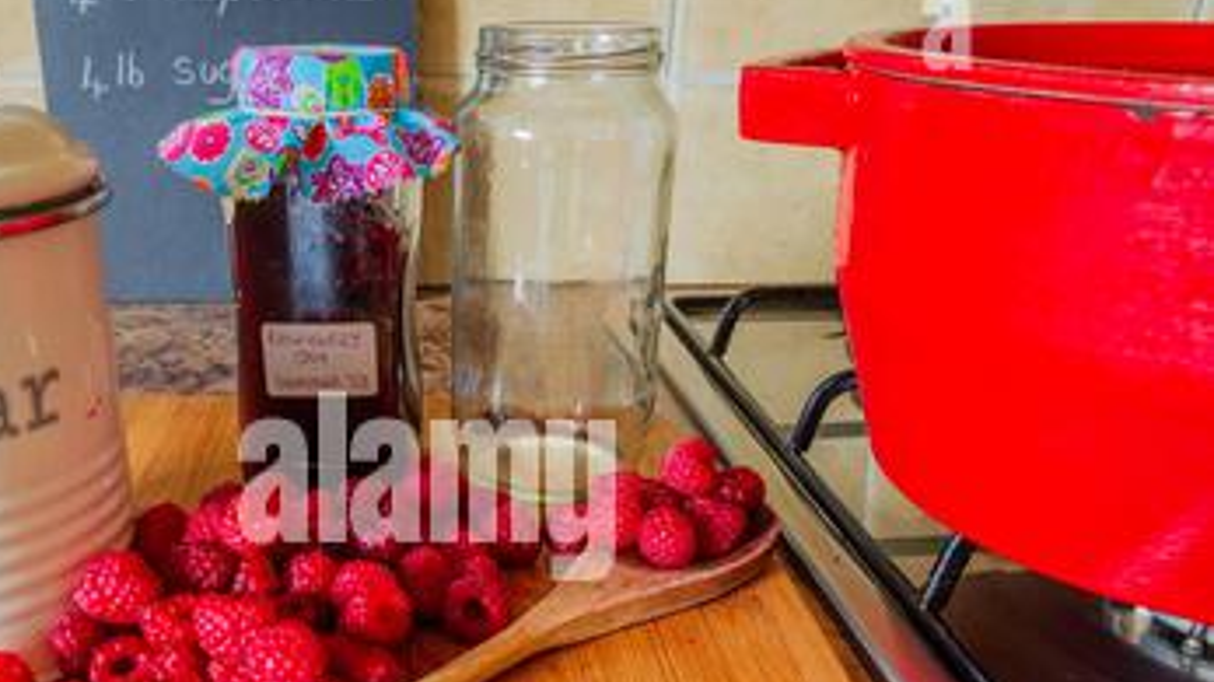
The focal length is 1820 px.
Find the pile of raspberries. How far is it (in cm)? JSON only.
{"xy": [292, 624], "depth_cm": 48.9}
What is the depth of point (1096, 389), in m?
0.44
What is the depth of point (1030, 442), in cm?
46.2
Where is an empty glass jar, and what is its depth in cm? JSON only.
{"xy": [565, 243], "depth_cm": 73.0}
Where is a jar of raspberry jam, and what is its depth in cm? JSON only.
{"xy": [320, 236], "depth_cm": 58.7}
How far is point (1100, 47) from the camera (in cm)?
58.1
